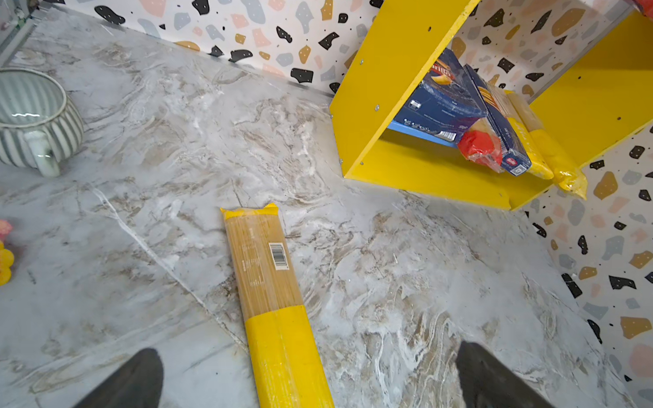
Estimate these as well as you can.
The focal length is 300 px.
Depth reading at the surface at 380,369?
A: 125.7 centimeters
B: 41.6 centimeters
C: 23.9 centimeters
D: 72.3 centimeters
B

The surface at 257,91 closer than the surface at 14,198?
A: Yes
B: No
B

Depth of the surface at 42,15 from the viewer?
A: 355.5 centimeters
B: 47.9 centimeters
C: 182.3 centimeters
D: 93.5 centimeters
B

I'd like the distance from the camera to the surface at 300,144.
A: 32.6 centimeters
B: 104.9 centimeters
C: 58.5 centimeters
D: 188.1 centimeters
C

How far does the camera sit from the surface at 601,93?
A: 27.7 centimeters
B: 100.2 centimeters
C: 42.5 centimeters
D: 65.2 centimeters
D

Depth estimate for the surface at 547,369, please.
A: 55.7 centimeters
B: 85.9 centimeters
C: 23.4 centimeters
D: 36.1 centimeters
A

